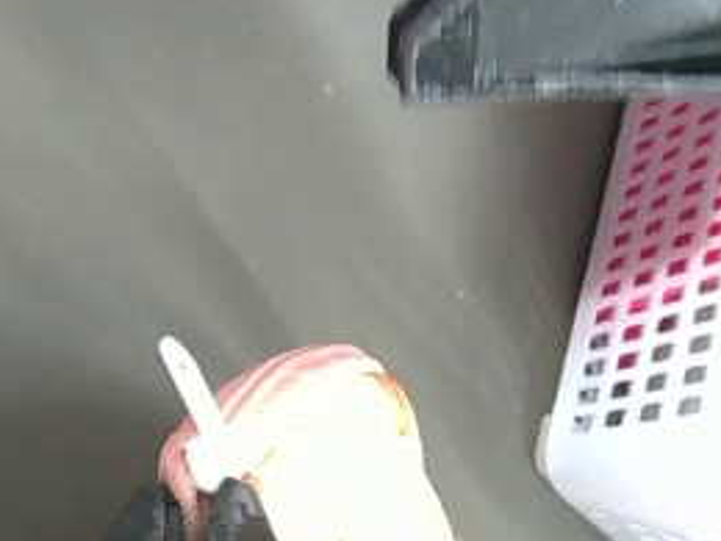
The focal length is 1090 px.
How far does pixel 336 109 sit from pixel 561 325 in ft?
0.43

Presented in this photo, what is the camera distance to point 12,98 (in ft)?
0.78

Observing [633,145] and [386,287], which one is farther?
[633,145]

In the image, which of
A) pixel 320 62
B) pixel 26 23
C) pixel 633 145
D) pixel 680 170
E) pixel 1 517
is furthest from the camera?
pixel 633 145

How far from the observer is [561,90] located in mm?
189

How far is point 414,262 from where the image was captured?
34.6cm

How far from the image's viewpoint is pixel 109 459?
0.809 feet

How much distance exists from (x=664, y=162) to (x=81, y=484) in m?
0.25

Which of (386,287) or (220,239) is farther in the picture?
(386,287)

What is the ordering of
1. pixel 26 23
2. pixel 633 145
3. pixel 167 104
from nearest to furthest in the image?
pixel 26 23 → pixel 167 104 → pixel 633 145

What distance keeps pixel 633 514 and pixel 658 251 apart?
0.291 ft

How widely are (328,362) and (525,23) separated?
0.06 meters

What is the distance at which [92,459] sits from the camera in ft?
0.80

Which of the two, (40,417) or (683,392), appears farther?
(683,392)

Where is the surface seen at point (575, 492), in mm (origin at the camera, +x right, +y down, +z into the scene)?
(72, 76, 376)

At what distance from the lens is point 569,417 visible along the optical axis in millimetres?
377

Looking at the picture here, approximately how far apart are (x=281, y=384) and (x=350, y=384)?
1.8 cm

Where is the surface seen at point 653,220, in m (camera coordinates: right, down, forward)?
(0.099, -0.016, 0.394)

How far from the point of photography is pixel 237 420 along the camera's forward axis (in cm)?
15.3

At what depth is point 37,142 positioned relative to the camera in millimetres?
242

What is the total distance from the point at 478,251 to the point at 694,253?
0.07 meters

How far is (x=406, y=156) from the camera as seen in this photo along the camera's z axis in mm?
348

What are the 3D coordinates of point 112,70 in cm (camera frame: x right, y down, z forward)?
(-6.0, -4.8, 26.2)
